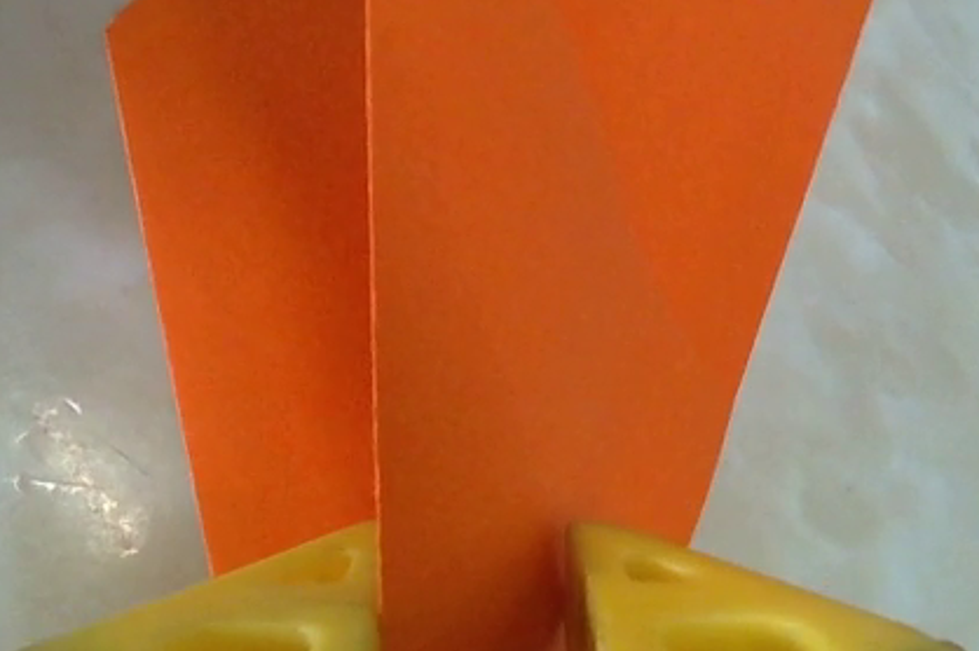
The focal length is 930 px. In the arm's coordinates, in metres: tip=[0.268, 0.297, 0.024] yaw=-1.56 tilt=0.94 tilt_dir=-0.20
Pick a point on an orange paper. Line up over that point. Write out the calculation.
Orange paper: at (591, 326)
Spot straight below the gripper: (491, 568)
Gap right in the picture: about 0.006 m
Gap up in the picture: about 0.021 m
Picture right, in the arm's axes = (cos(yaw), sin(yaw)) = (cos(-1.56), sin(-1.56)) = (0.011, -1.000)
Picture up, in the arm's axes = (-sin(yaw), cos(yaw)) = (1.000, 0.011)
Move = gap right * picture right + gap up * picture up = 0.006 * (0.011, -1.000) + 0.021 * (1.000, 0.011) = (0.021, -0.006) m
Goal = tip + move = (0.268, 0.297) + (0.021, -0.006) = (0.289, 0.291) m
Distance to move = sqrt(0.021^2 + (-0.006)^2) = 0.022 m
Lined up to begin with (within 0.02 m)? 0.022 >= 0.02, so no
